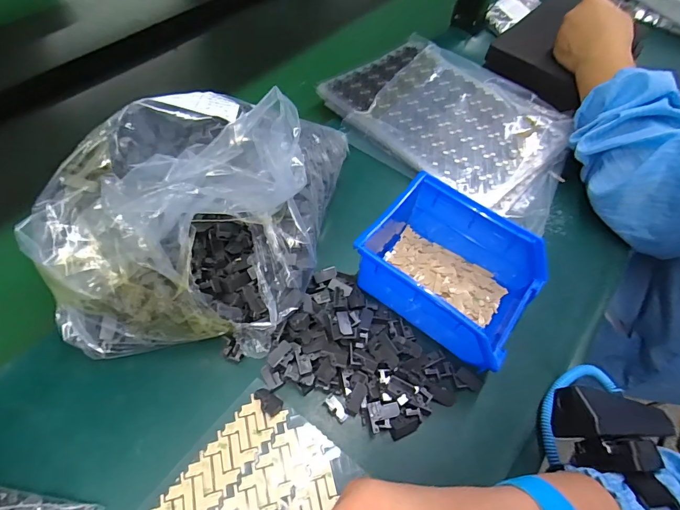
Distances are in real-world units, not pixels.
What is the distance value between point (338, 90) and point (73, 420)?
0.426m

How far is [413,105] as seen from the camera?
48.5 cm

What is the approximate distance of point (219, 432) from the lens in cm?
28.3

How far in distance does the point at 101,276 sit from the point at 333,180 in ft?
0.698

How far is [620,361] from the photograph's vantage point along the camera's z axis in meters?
0.597

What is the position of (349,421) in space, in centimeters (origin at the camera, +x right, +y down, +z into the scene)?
(0.7, 12.7, 29.7)

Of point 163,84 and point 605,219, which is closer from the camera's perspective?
point 605,219

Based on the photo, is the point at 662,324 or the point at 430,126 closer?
the point at 430,126

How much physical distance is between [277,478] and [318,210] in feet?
0.673

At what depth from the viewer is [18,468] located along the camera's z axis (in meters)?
0.260

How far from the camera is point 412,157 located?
1.431 ft

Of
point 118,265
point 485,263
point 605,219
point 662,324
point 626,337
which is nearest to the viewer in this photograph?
point 118,265

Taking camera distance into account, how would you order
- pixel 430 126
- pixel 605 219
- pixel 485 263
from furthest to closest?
pixel 430 126 → pixel 605 219 → pixel 485 263

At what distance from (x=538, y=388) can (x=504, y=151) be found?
266 millimetres

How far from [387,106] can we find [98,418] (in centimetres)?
42.7

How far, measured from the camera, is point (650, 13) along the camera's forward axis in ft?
2.268

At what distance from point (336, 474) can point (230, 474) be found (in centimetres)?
7.4

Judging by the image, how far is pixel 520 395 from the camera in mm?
325

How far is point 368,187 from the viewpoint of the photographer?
0.414 meters

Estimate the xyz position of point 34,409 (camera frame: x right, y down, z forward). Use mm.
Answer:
(-220, 112, 281)

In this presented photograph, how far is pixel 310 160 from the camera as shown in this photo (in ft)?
1.118

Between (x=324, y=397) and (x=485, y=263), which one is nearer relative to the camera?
(x=324, y=397)

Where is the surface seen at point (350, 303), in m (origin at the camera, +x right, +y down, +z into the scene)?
(0.009, 0.043, 0.340)
